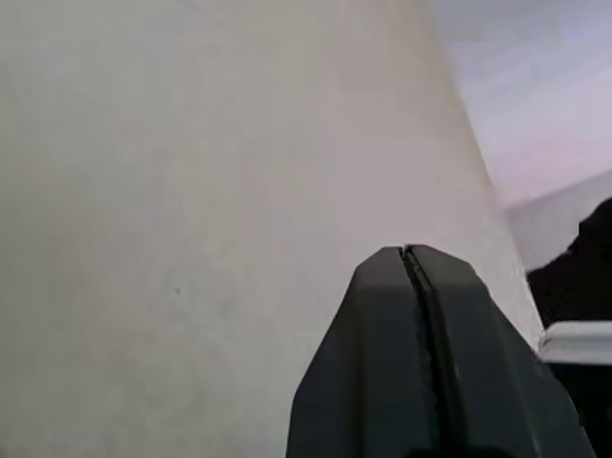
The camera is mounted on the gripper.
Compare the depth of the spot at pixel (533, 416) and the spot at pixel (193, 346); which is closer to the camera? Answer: The spot at pixel (533, 416)
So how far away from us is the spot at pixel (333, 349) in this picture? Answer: Approximately 0.072m
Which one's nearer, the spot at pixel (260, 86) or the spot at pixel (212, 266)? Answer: The spot at pixel (212, 266)
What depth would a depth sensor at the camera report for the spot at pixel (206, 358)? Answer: Approximately 0.203m
